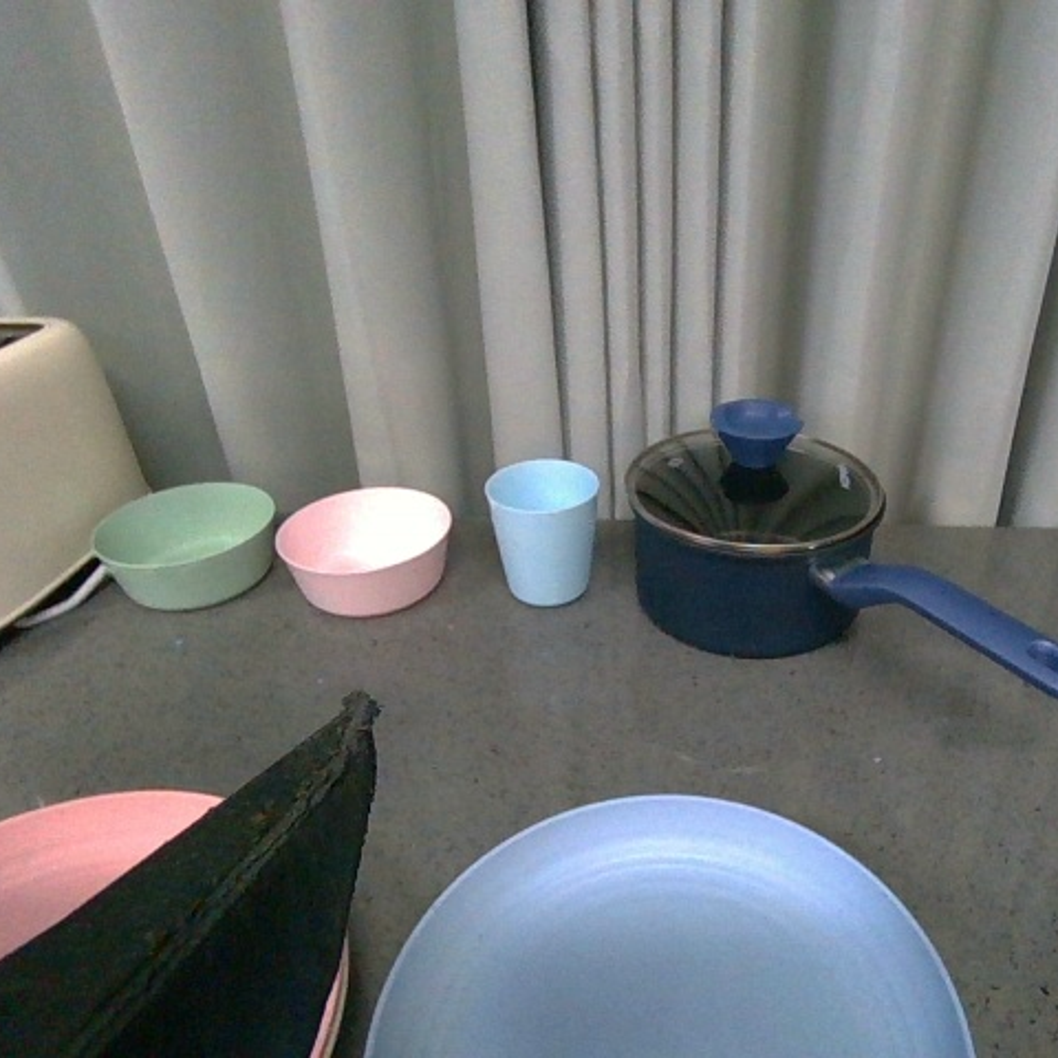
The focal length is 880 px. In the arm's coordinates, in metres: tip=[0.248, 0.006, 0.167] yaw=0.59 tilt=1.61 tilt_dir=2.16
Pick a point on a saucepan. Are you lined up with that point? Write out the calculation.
Saucepan: pixel (739, 530)
Spot straight below the gripper: below the picture
Offset right in the picture ≈ 0.035 m
Offset up in the picture ≈ 0.405 m
Picture right, in the arm's axes = (cos(yaw), sin(yaw)) = (cos(0.59), sin(0.59)) = (0.831, 0.556)
Picture up, in the arm's axes = (-sin(yaw), cos(yaw)) = (-0.556, 0.831)
Move = offset right · picture right + offset up · picture up = 0.035 · (0.831, 0.556) + 0.405 · (-0.556, 0.831) = (-0.196, 0.356) m
New position = tip + move = (0.248, 0.006) + (-0.196, 0.356) = (0.052, 0.362) m
Length of the move = √((-0.196)² + 0.356²) = 0.406 m
Lined up (within 0.02 m)? 0.406 ≥ 0.02, so no
